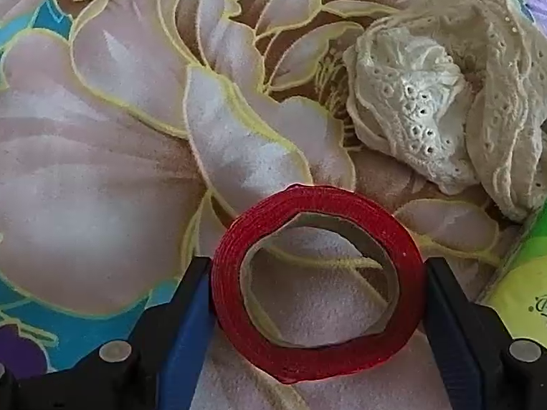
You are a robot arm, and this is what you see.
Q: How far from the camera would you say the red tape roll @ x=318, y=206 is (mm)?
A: 117
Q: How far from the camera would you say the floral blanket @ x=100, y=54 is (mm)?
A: 151
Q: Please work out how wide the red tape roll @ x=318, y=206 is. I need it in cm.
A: 5.6
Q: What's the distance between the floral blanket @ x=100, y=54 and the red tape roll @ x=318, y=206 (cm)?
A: 10.4
